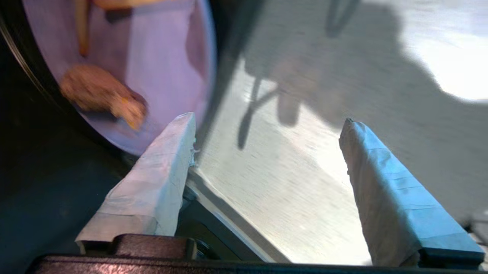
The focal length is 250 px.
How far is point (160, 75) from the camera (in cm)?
21.0
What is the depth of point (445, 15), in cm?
16.2
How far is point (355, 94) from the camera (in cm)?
20.6
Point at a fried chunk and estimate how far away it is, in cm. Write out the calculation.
Position in the image: (95, 91)
Opposite edges: (66, 72), (143, 122)
Size in the image = √((143 - 66)² + (122 - 72)²) = 92 px
Real size ≈ 8.1 cm
Depth = focal length · real size / size in the image = 250 · 8.1 / 92 = 22.0 cm
